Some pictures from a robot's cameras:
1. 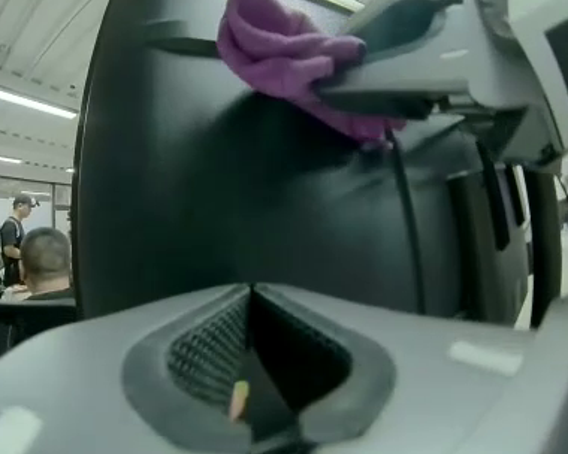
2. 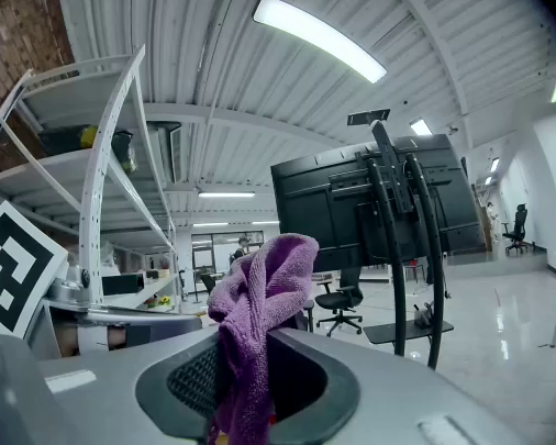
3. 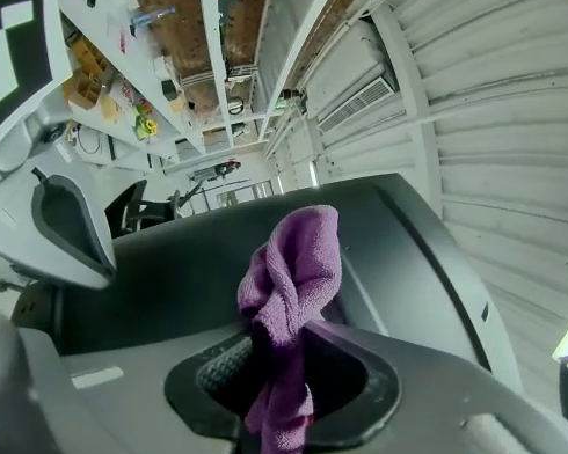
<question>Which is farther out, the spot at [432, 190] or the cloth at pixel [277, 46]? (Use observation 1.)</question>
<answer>the spot at [432, 190]</answer>
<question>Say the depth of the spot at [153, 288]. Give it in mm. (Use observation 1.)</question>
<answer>around 117 millimetres</answer>
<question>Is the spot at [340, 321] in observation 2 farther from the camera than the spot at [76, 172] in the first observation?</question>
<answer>yes</answer>
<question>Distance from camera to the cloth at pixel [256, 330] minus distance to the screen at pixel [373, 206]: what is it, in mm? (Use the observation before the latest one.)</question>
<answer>around -732 millimetres</answer>
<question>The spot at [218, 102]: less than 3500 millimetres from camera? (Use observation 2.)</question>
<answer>yes</answer>
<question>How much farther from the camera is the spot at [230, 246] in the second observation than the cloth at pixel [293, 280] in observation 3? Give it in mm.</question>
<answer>4024 millimetres</answer>
